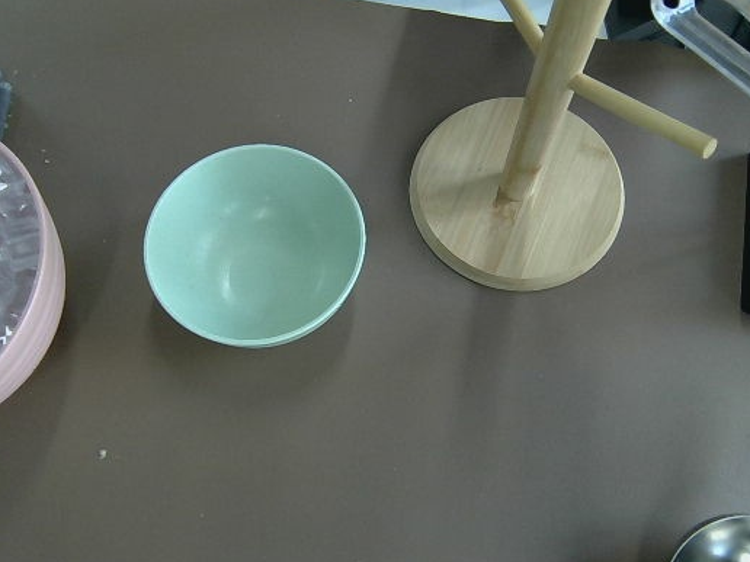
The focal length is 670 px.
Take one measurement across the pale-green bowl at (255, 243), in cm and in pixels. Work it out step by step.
Actual span ≈ 13.3 cm
Edges: (144, 246), (364, 246)
Span in the image = 364 − 144 = 220 px
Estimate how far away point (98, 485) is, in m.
0.416
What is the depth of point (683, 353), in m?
0.443
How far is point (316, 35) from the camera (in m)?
0.528
